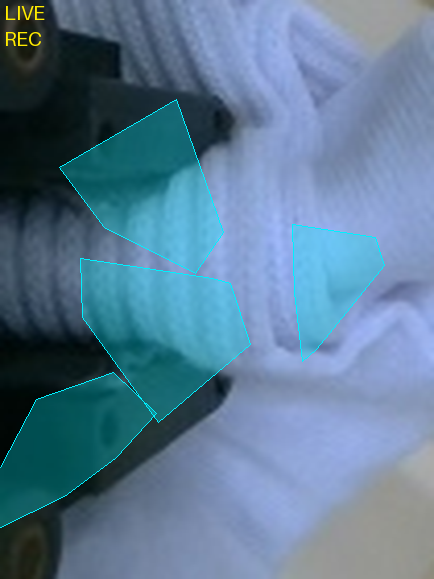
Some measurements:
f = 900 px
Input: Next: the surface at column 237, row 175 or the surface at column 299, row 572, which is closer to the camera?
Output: surface at column 237, row 175
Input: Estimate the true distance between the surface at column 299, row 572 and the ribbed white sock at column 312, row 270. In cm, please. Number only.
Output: 9.8
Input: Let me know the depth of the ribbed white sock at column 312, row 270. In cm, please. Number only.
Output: 8.8
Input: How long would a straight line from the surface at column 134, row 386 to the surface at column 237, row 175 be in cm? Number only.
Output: 2.3
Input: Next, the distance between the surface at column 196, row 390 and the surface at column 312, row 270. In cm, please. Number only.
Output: 1.7
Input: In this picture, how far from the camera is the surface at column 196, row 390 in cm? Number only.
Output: 9.2
